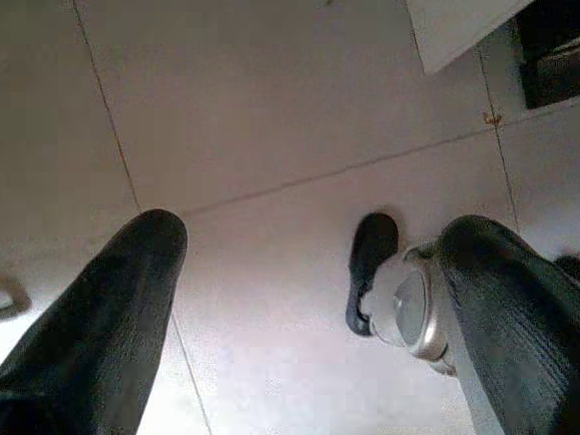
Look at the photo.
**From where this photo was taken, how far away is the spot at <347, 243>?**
~618 mm

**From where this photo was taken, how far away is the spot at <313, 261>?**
~617 mm

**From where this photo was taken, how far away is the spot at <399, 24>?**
~581 mm

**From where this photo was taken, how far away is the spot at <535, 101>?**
~612 mm

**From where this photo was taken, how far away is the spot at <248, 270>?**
~619 mm

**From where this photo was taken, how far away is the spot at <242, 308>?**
~626 mm

